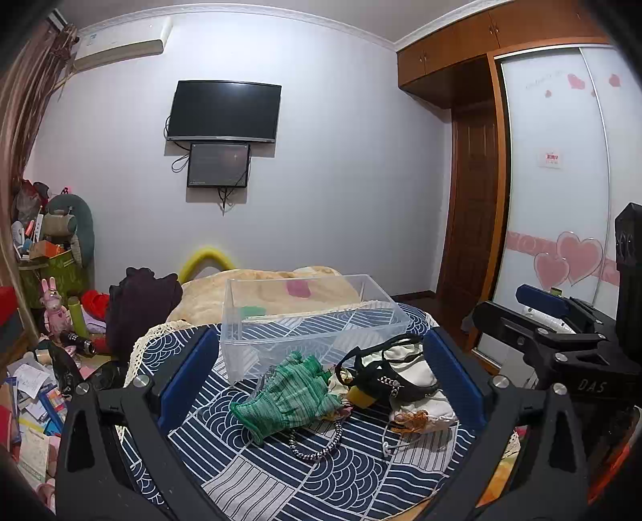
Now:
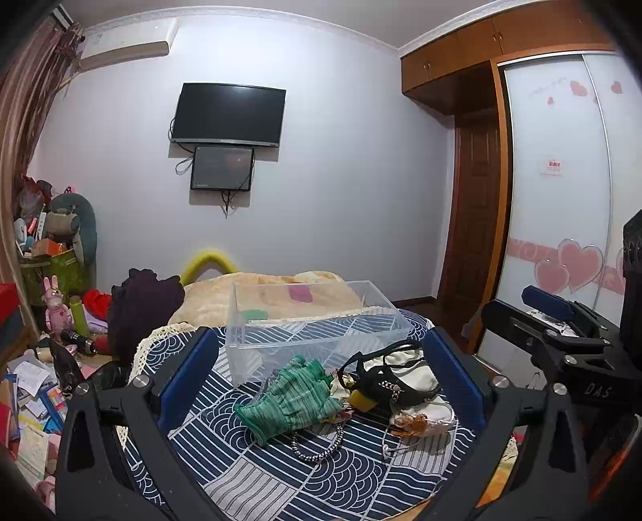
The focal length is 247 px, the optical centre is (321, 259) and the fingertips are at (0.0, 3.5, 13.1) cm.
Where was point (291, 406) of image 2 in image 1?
[287, 403]
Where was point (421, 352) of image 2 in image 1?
[421, 347]
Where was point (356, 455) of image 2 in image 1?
[355, 453]
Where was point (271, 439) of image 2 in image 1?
[268, 437]
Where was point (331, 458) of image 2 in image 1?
[330, 456]
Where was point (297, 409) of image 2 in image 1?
[294, 407]
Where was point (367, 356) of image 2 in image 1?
[366, 351]
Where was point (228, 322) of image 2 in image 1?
[223, 319]
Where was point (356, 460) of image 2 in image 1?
[356, 458]
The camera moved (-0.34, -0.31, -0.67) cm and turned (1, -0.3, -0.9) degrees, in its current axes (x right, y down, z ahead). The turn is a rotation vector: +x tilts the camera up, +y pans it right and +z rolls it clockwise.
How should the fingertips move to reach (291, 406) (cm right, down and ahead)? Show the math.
Match in image 1: (287, 403)
Lens distortion: too large to triangulate
Estimated depth ≈ 21.9 cm
Right of the camera ≈ -3.1 cm
Down from the camera ≈ 15.1 cm
Offset = (right, down, depth) − fingertips = (-3.1, 15.1, 21.9) − (0.0, 3.5, 13.1) = (-3.1, 11.6, 8.8) cm
Between the fingers? no
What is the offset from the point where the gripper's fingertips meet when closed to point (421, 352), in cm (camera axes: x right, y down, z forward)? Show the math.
Match in image 1: (421, 347)
Lens distortion: too large to triangulate
Estimated depth ≈ 29.6 cm
Right of the camera ≈ 13.5 cm
Down from the camera ≈ 12.6 cm
Offset = (right, down, depth) − fingertips = (13.5, 12.6, 29.6) − (0.0, 3.5, 13.1) = (13.5, 9.1, 16.5) cm
Between the fingers? no
